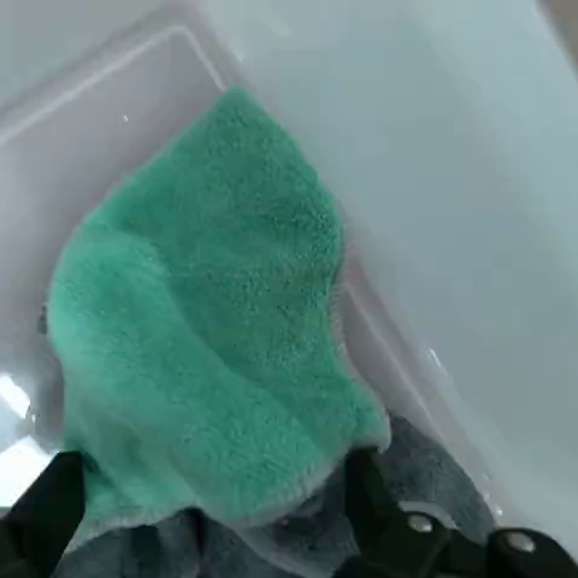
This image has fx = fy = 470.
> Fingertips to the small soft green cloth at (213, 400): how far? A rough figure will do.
That's about 4 centimeters.
